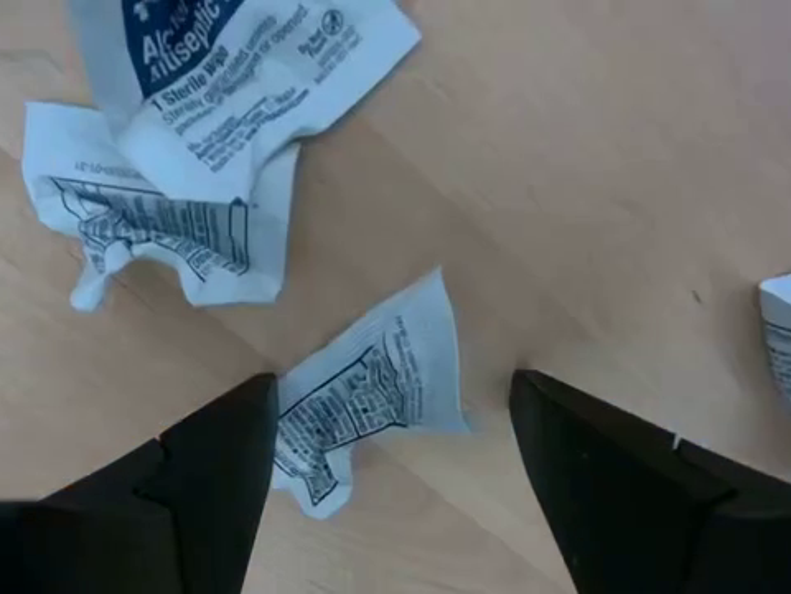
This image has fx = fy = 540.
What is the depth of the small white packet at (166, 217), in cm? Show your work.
Physical span: about 4.7 cm
Edges: (31, 202), (286, 231)
Span in the image = sqrt((286 - 31)^2 + (231 - 202)^2) = 257 px
Depth = focal length * physical span / span in the image = 540 * 4.7 / 257 = 9.9 cm
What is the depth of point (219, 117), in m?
0.091
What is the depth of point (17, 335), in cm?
11.0
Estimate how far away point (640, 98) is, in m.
0.090
